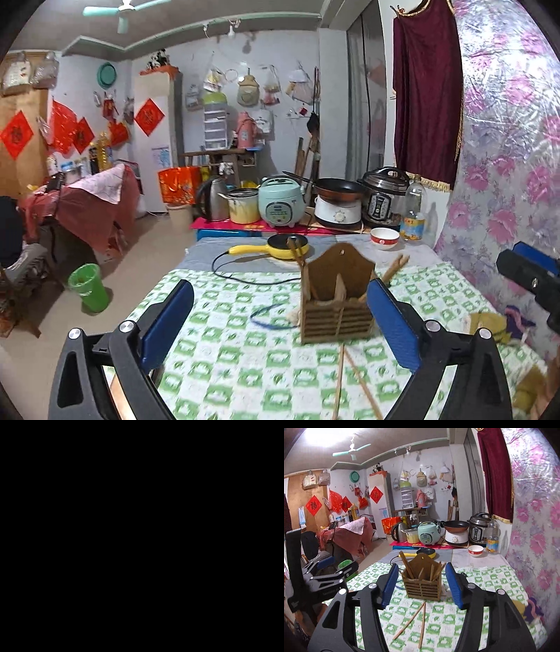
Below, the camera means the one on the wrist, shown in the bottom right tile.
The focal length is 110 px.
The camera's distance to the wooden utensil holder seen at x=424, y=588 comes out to 1.2 feet.
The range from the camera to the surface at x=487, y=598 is 0.2 feet.
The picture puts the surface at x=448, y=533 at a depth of 3.1 feet.
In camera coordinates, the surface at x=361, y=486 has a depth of 8.3 feet.
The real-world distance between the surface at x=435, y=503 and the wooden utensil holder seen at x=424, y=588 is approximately 7.5 feet.
